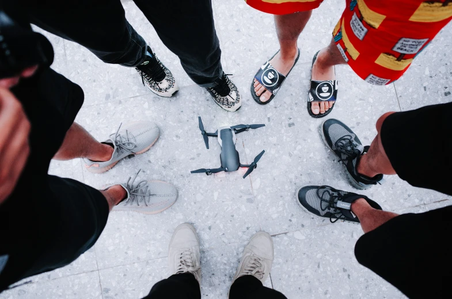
What would you say the width of the white sneaker at (185, 252) is in cm? -> 10.4cm
What's the grasp width for the black slide sandal at (323, 94) in cm? -> 10.5cm
Jaw opening for the gray knit sneaker at (126, 144) in cm? -> 10.2cm
Ignore everything else; how wide is the black sneaker at (330, 202) in cm? -> 11.0cm
Tell me the distance between the black slide sandal at (323, 94) and the black sneaker at (330, 202). (in cm) -> 38.1cm
Find the depth of the white sneaker at (185, 252). (in cm) -> 101.1cm
what length is the black sneaker at (330, 202)
(in cm) -> 28.5cm
